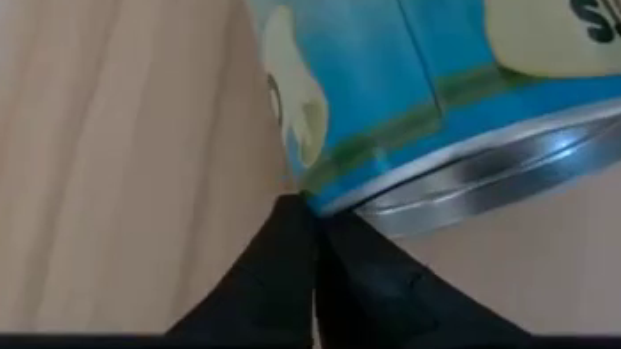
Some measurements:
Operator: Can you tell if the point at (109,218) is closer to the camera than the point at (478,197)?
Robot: no
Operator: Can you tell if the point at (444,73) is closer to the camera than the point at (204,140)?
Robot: yes
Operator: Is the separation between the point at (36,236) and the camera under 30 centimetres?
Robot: yes
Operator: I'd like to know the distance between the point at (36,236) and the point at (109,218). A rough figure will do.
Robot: about 2 centimetres
